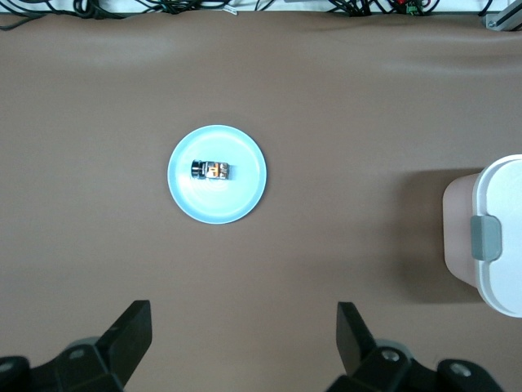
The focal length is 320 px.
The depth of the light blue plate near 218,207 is 61 centimeters.
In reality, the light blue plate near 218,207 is 19 centimeters wide.
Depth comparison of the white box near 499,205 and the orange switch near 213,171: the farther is the orange switch.
